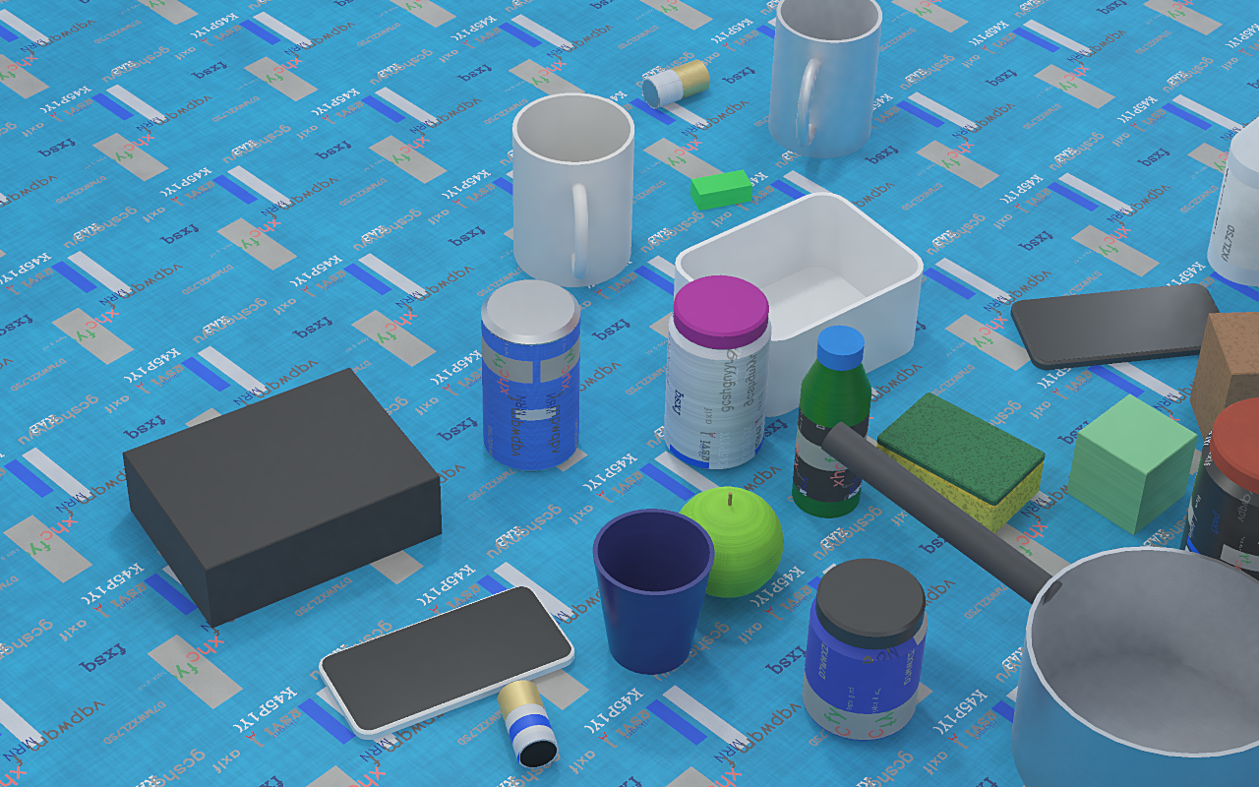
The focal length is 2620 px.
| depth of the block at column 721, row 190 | 2.01 m |
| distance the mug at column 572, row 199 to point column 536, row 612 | 0.35 m |
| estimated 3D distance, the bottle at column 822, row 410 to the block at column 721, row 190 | 0.35 m |
